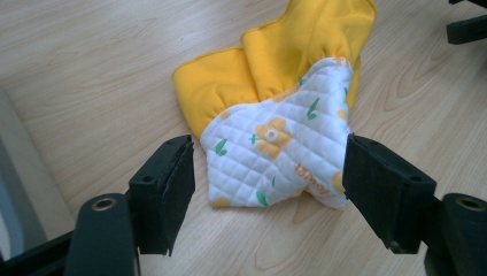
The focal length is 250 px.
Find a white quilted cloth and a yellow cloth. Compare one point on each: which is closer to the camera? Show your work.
White quilted cloth: at (275, 140), depth: about 17.6 cm
Yellow cloth: at (236, 76), depth: about 22.6 cm
Depths: 17.6 < 22.6
Closer to the camera: white quilted cloth
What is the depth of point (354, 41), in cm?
17.7
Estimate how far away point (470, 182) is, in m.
0.215
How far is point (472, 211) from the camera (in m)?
0.061
